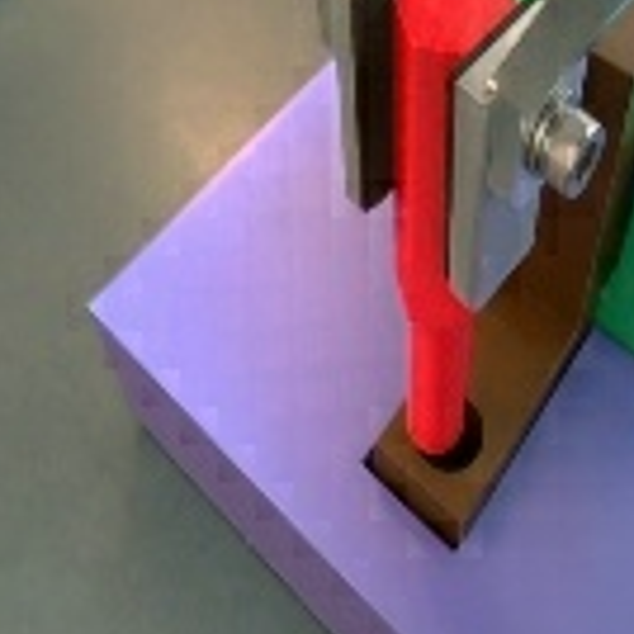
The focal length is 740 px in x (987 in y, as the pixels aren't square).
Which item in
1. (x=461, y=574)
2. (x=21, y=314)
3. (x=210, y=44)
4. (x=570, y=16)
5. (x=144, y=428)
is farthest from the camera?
(x=210, y=44)

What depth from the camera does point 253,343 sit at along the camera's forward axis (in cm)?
23.4

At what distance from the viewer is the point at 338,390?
8.78 inches

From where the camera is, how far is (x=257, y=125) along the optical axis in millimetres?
360

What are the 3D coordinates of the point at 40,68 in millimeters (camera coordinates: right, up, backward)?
(-138, 94, -392)

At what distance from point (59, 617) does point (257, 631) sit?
6.8 centimetres

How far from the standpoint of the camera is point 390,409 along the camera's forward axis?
21.8 centimetres

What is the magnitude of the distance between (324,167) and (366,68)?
13.2 centimetres

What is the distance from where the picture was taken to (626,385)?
0.214 meters

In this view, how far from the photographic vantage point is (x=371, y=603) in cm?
19.1

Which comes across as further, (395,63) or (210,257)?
(210,257)

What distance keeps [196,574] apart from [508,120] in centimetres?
18.4

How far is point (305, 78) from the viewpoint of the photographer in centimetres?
37.3

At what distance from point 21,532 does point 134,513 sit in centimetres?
4.0

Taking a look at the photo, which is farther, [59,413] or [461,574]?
[59,413]

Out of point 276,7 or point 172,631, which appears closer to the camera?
point 172,631

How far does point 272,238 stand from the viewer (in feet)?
0.833

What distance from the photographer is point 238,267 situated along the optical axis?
25.0 centimetres

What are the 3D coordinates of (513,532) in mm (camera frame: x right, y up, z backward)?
(54, -44, -196)

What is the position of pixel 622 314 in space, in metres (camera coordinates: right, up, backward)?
(0.091, 0.001, -0.214)

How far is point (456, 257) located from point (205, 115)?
24.9cm

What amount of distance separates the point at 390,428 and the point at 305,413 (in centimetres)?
2.9

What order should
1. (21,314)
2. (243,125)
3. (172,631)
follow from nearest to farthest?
(172,631) < (21,314) < (243,125)
